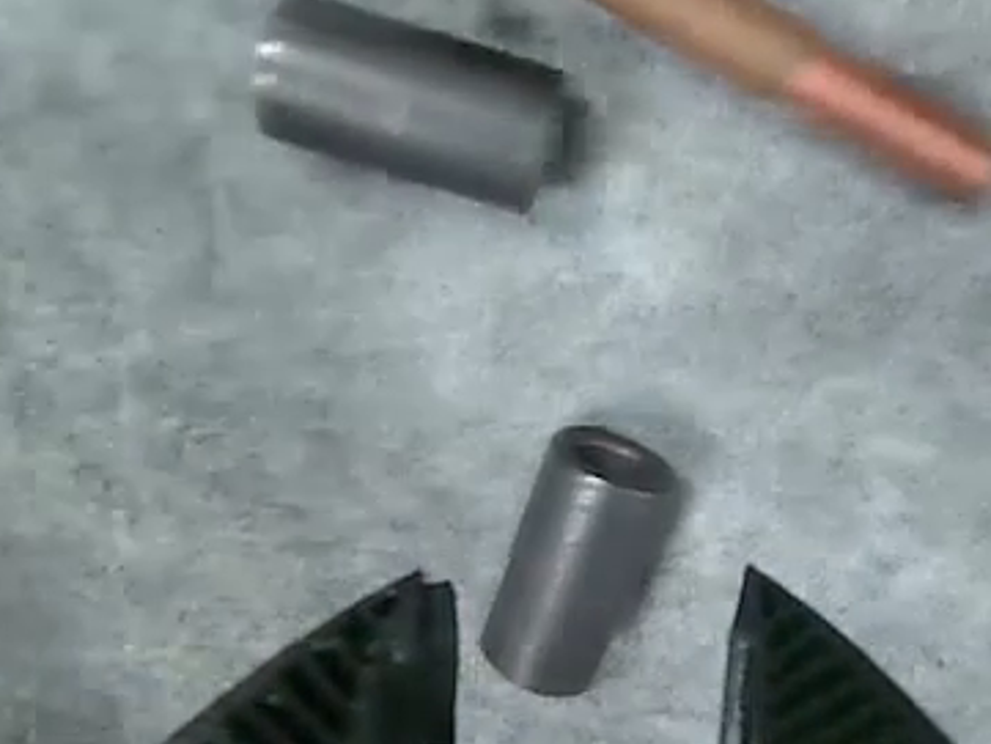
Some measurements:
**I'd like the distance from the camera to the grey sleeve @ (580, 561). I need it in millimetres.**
Close to 163 millimetres.

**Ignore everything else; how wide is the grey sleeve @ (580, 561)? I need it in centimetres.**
The grey sleeve @ (580, 561): about 2.0 centimetres.

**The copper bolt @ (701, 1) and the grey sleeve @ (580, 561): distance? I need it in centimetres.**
Around 7.0 centimetres.

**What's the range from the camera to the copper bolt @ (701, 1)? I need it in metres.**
Approximately 0.138 metres.

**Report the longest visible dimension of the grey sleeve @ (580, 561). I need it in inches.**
About 1.4 inches.

